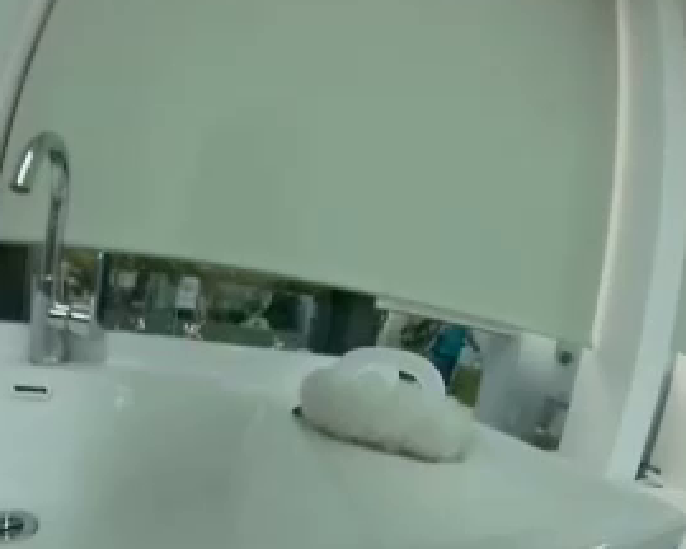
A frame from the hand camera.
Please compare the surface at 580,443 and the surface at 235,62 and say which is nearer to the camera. The surface at 235,62
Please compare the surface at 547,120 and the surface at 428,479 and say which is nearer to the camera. The surface at 428,479
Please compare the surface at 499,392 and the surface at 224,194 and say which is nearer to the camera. The surface at 224,194
